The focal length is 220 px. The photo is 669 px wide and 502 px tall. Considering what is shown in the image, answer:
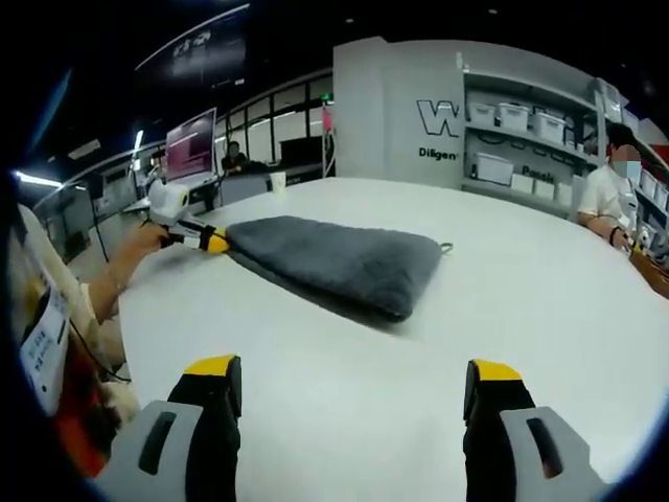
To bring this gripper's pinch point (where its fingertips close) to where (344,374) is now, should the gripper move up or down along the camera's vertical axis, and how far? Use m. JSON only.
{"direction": "down", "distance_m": 0.041}

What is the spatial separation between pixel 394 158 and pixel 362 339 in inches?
109.32

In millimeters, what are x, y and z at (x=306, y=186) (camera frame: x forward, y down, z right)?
(1013, -354, -185)

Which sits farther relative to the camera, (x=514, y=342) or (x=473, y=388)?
(x=514, y=342)

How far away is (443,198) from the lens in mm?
767

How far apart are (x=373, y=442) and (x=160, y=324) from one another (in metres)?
0.28

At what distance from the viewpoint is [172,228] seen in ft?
1.03

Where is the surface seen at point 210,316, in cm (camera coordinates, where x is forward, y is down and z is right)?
(23.0, 6.9, -16.6)

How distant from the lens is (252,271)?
326 millimetres

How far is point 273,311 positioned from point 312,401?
124mm

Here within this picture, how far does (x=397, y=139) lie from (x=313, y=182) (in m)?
1.90

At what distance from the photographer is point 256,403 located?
13.9 cm

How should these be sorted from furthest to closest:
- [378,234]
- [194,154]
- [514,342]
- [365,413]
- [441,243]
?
[194,154] > [441,243] > [378,234] > [514,342] > [365,413]

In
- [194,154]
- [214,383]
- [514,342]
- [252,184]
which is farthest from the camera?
[252,184]

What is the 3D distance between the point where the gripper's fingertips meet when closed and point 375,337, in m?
0.08

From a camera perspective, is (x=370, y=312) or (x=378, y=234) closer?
(x=370, y=312)

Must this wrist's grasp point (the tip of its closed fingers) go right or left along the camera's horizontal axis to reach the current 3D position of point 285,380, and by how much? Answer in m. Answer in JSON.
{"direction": "left", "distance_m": 0.061}

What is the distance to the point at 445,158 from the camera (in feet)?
7.35

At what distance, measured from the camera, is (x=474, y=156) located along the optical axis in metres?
1.85

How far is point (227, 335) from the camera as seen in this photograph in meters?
0.20

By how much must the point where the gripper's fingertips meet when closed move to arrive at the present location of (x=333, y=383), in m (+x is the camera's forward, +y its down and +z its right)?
(0.033, 0.045, -0.021)

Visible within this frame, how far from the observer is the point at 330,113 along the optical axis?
2506mm

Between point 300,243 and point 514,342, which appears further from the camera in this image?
point 300,243

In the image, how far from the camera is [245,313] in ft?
0.78

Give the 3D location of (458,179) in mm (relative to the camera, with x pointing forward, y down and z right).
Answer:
(2265, -963, 1346)

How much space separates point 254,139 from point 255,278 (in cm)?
531.7

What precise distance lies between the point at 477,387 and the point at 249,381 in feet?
0.56
